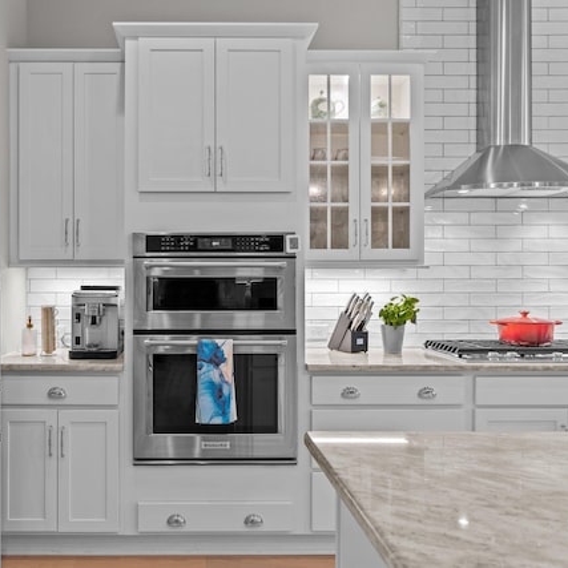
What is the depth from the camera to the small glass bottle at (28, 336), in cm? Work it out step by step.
Edges: (30, 315), (28, 356)
Actual size parallel to the image plane ≈ 20.9 cm
Apparent size = sqrt((30 - 28)^2 + (356 - 315)^2) = 41 px
Focal length ≈ 710 px
Depth = focal length * actual size / apparent size = 710 * 20.9 / 41 = 361.9 cm
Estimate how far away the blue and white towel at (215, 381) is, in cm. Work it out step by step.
Edges: (216, 339), (215, 425)
Actual size parallel to the image plane ≈ 39.8 cm
Apparent size = sqrt((216 - 215)^2 + (425 - 339)^2) = 86 px
Depth = focal length * actual size / apparent size = 710 * 39.8 / 86 = 328.6 cm
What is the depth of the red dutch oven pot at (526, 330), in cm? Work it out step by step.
Edges: (490, 322), (562, 322)
Actual size parallel to the image plane ≈ 36.1 cm
Apparent size = 562 - 490 = 72 px
Depth = focal length * actual size / apparent size = 710 * 36.1 / 72 = 356.0 cm
